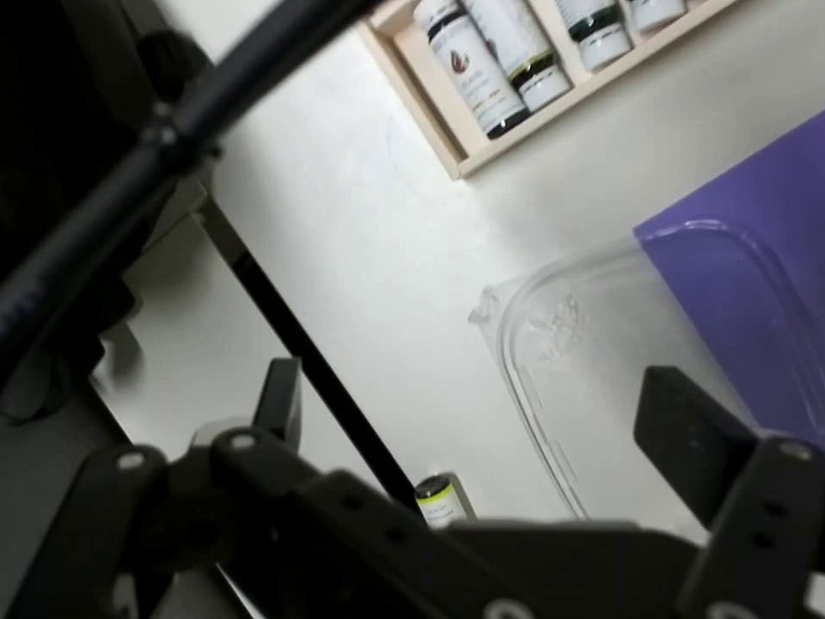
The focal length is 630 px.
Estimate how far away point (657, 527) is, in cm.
35.7
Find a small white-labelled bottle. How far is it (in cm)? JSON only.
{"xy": [452, 28], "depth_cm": 31.6}
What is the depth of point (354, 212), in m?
0.38
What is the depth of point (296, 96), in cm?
37.2
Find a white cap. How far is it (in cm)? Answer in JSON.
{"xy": [605, 45], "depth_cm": 30.0}
